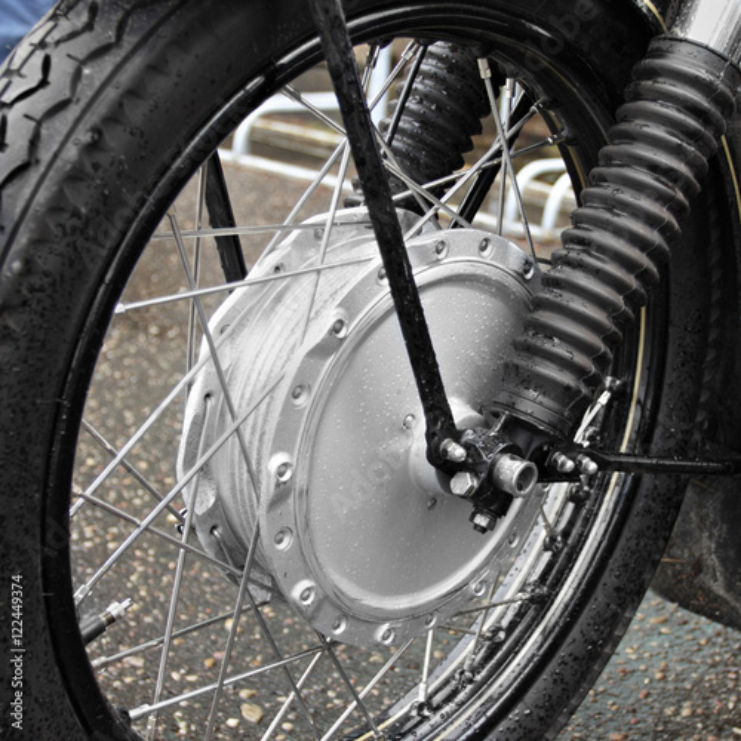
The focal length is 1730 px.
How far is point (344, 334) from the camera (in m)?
0.80
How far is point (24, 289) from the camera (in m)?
0.68
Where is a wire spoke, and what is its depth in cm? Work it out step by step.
Position in the image: (214, 350)
Endpoints: (172, 214), (255, 489)
Apparent size = sqrt((255 - 172)^2 + (489 - 214)^2) = 287 px
Physical size ≈ 13.5 cm
Depth = focal length * physical size / apparent size = 1730 * 13.5 / 287 = 81.4 cm
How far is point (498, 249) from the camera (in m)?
0.87
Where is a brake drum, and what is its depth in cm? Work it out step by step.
Position in the image: (353, 429)
Endpoints: (326, 633), (365, 212)
Apparent size = sqrt((365 - 326)^2 + (633 - 212)^2) = 423 px
Physical size ≈ 20.5 cm
Depth = focal length * physical size / apparent size = 1730 * 20.5 / 423 = 83.8 cm
